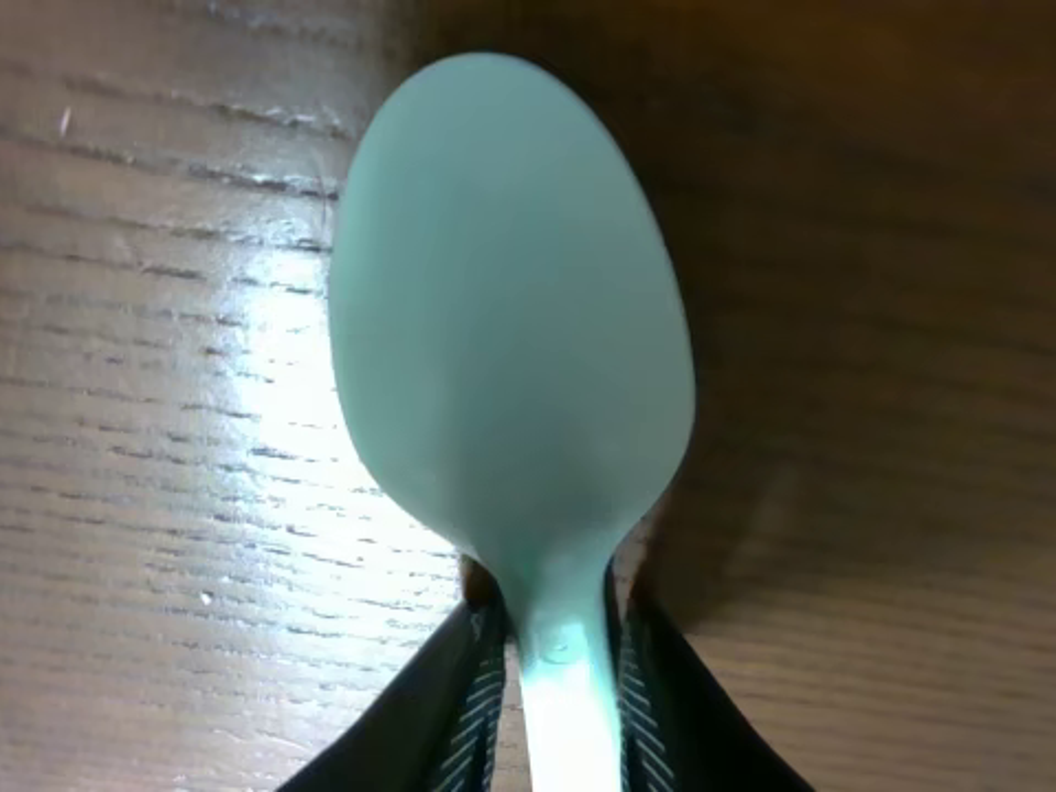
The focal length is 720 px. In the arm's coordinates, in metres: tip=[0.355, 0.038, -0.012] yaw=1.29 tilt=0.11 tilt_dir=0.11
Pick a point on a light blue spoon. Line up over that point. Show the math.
Light blue spoon: pixel (507, 320)
Going straight down, the gripper lands at: (550, 655)
Offset right in the image: about -0.005 m
Offset up in the image: about 0.049 m
Image right, in the arm's axes = (cos(yaw), sin(yaw)) = (cos(1.29), sin(1.29)) = (0.277, 0.961)
Image up, in the arm's axes = (-sin(yaw), cos(yaw)) = (-0.961, 0.277)
Move = offset right * image right + offset up * image up = -0.005 * (0.277, 0.961) + 0.049 * (-0.961, 0.277) = (-0.048, 0.009) m
Target = tip + move = (0.355, 0.038) + (-0.048, 0.009) = (0.307, 0.047) m
Distance to move = sqrt((-0.048)^2 + 0.009^2) = 0.049 m
Lined up already (within 0.02 m)? 0.049 >= 0.02, so no
